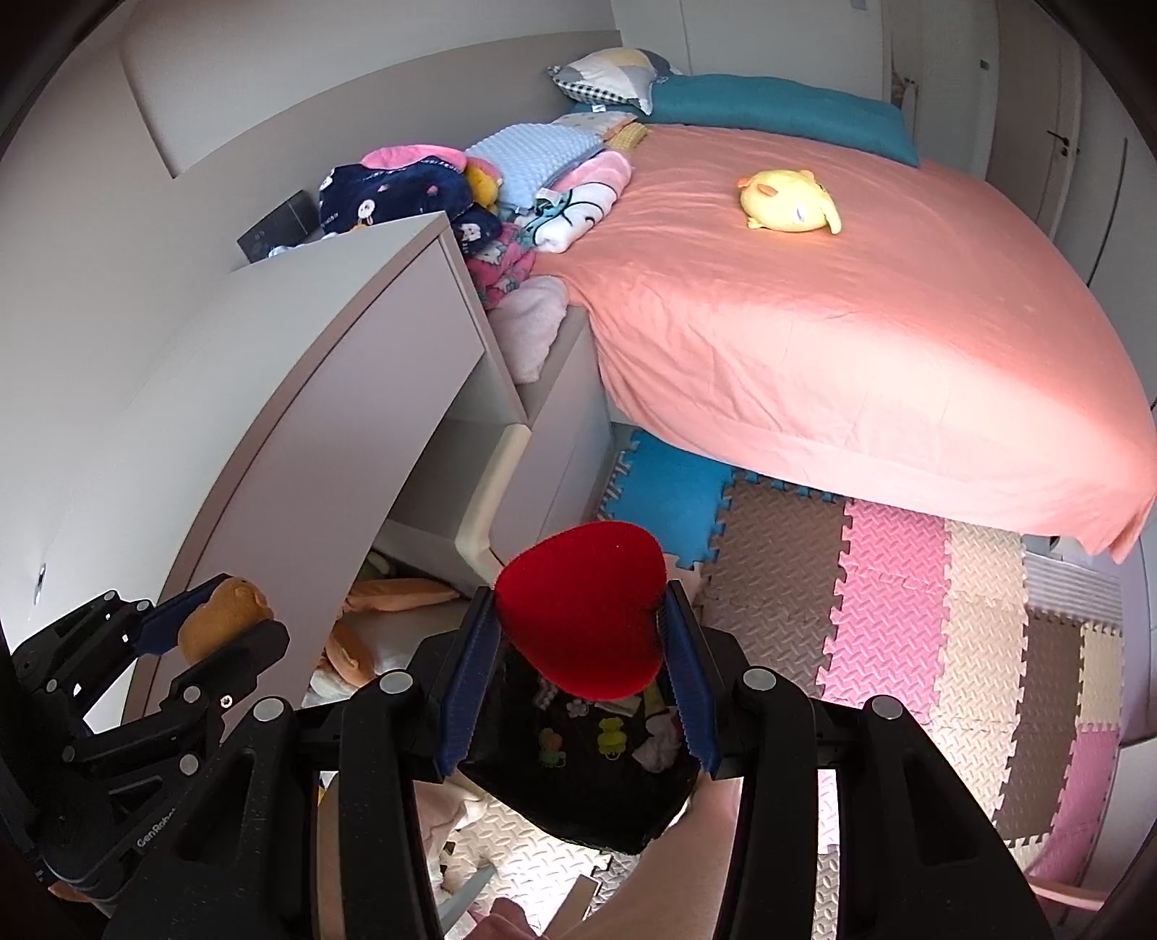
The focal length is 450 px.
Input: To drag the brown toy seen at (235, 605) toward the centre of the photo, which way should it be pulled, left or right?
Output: right
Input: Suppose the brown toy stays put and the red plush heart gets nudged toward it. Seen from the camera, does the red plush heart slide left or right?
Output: left
